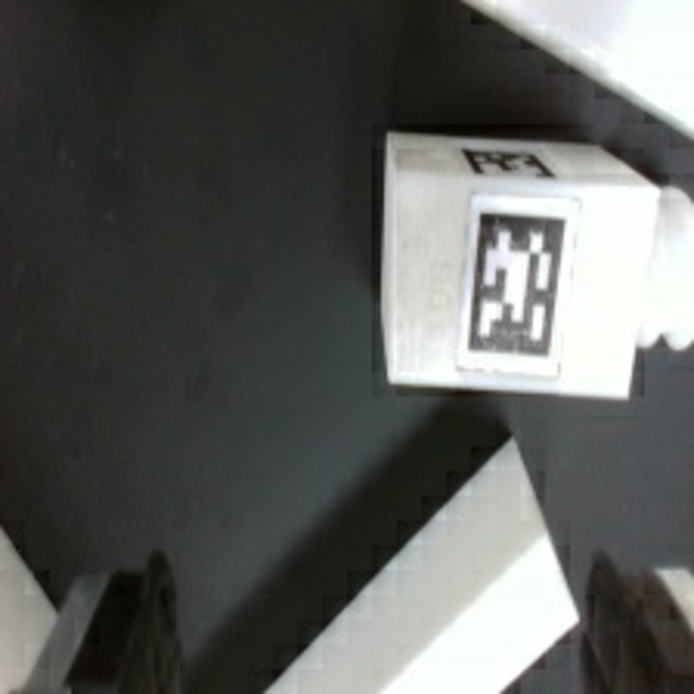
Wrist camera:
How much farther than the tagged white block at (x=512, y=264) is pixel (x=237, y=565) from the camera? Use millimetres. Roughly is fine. 55
